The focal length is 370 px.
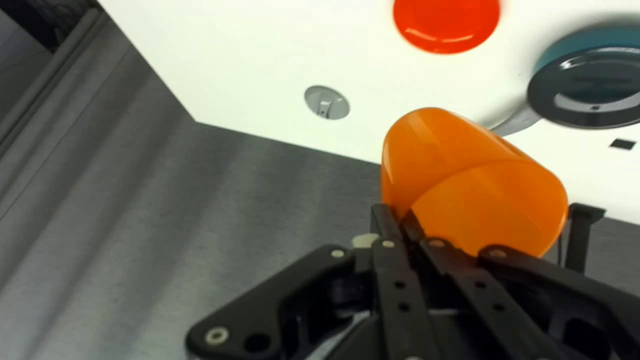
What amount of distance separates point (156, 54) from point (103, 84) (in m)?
1.035

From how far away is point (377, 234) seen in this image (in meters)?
0.143

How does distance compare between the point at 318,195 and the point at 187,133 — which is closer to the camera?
the point at 318,195

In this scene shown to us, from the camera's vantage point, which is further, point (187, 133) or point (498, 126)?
point (187, 133)

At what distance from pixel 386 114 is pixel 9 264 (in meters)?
1.373

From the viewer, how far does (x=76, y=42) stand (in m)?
1.547

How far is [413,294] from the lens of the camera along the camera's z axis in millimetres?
94

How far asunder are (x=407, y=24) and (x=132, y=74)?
139.0cm

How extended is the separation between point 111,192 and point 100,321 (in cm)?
41.4

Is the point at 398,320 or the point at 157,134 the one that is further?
the point at 157,134

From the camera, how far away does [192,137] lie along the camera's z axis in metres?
1.288

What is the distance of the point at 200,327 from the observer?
0.089m

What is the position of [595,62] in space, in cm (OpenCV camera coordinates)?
(23.2, -10.0, 31.1)

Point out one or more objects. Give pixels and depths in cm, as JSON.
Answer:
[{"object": "cup", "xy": [444, 144], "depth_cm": 16.0}, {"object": "red lid", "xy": [447, 25], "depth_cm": 34.8}]

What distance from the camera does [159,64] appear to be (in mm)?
641

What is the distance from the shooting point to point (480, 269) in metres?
0.105

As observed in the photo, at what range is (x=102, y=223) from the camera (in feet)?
4.000

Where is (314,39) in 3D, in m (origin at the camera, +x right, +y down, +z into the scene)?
(-0.009, -0.173, 0.449)
